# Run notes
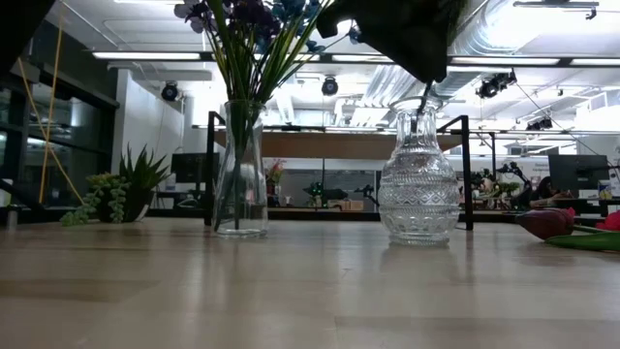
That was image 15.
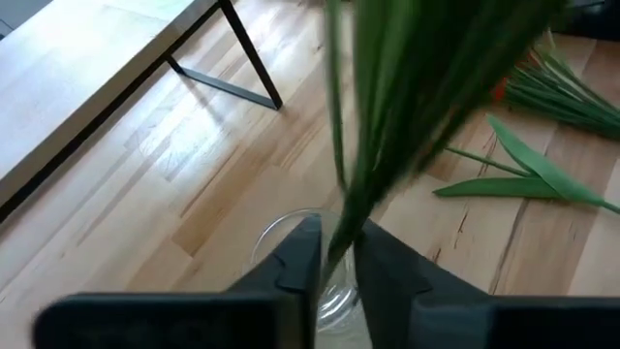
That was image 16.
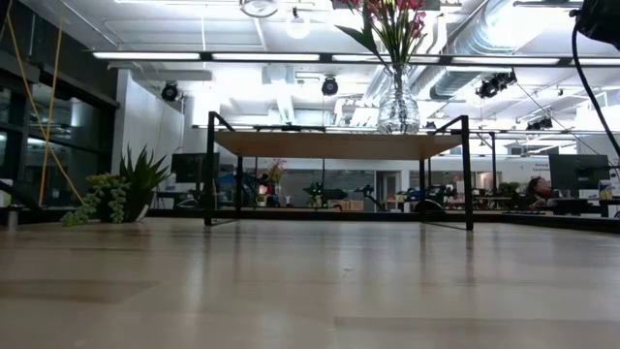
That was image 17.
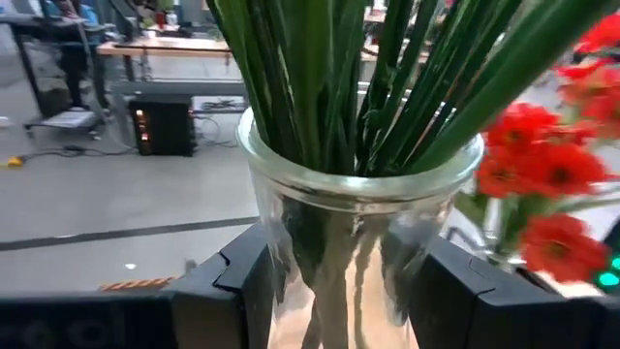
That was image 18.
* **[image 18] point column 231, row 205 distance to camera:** 226.1cm
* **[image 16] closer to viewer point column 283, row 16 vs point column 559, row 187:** Point column 559, row 187
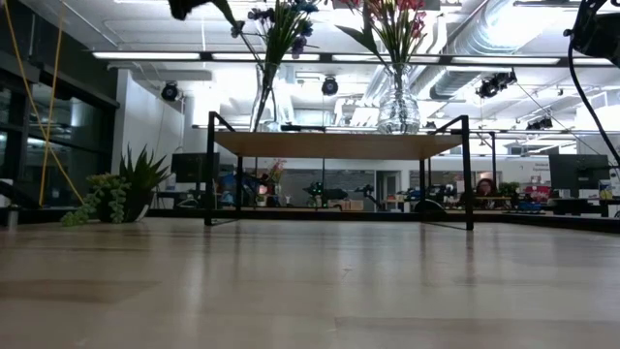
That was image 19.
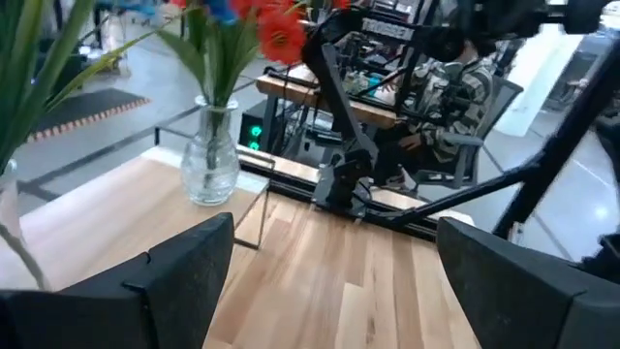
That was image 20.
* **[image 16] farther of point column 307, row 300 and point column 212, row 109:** Point column 212, row 109
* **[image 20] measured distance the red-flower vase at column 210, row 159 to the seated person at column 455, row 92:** 154.4cm
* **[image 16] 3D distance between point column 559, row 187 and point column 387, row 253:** 22.5cm
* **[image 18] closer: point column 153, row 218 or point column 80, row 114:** Point column 153, row 218
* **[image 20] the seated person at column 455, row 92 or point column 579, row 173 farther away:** Point column 579, row 173
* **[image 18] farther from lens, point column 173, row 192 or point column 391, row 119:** Point column 173, row 192
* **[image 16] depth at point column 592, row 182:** 23.5cm
